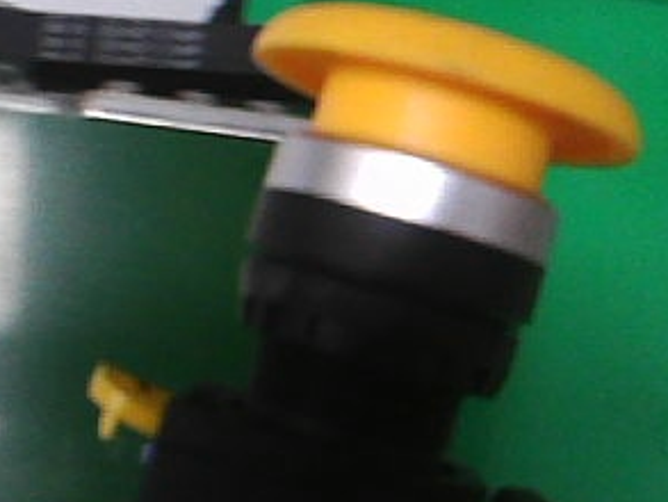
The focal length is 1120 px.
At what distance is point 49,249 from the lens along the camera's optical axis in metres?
0.204

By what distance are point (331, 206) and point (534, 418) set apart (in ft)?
0.617

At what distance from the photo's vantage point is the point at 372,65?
10.5 cm

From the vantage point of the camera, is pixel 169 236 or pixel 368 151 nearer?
pixel 368 151

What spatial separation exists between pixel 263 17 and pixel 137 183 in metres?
0.053

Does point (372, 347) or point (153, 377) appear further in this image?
point (153, 377)

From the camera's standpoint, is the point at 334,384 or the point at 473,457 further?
the point at 473,457

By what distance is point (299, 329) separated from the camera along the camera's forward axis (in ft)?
0.337

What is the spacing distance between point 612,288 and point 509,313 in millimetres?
194

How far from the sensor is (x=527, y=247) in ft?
0.351

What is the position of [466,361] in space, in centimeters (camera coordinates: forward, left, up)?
(10.4, -1.2, -1.0)

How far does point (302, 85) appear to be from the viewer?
0.408 feet

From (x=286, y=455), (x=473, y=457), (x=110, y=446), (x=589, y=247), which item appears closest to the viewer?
(x=286, y=455)

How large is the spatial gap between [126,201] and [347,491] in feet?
0.391

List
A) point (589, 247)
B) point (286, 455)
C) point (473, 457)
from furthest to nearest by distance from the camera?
point (589, 247), point (473, 457), point (286, 455)

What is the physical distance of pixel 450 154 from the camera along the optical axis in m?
0.104

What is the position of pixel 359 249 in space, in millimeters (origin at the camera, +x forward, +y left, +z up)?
(102, -2, 0)

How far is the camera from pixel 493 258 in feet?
0.341

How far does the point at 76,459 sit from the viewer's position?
0.201 meters

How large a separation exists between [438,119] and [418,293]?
1.6 centimetres

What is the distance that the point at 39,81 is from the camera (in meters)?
0.215

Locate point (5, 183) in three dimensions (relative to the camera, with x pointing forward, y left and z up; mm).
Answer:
(203, 60, 12)

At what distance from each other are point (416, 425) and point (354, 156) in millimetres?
26
